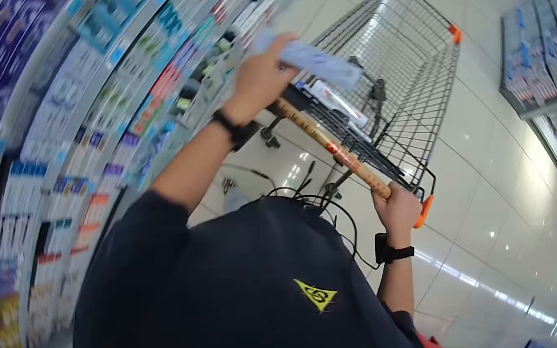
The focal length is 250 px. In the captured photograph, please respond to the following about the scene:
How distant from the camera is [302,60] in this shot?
1.297 feet

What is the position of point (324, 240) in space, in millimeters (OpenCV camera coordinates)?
(97, 143, 524)

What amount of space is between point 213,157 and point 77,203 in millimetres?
778

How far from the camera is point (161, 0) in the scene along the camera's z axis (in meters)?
0.59

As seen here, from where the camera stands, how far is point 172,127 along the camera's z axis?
3.664ft

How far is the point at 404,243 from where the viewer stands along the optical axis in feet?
1.53

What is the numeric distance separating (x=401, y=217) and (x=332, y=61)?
0.34m

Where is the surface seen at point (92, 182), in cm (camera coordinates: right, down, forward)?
(-73.0, 5.7, 80.4)

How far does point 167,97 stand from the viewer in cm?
104.0

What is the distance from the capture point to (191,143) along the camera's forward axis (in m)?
0.38

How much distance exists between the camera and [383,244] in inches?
20.08

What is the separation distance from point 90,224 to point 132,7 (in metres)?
0.95

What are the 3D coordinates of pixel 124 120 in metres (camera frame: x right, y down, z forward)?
(-0.585, -0.191, 0.818)

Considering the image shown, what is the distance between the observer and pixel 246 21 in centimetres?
116.7

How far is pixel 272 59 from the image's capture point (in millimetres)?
378

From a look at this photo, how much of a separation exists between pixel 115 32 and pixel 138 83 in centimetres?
26.8

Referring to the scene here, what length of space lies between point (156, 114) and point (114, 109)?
302 mm
